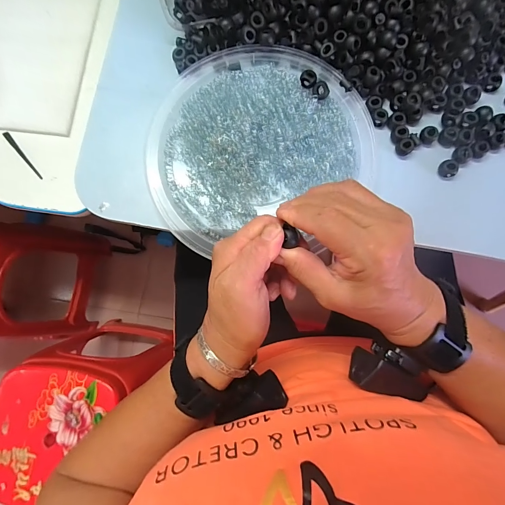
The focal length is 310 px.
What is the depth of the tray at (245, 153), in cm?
32.8
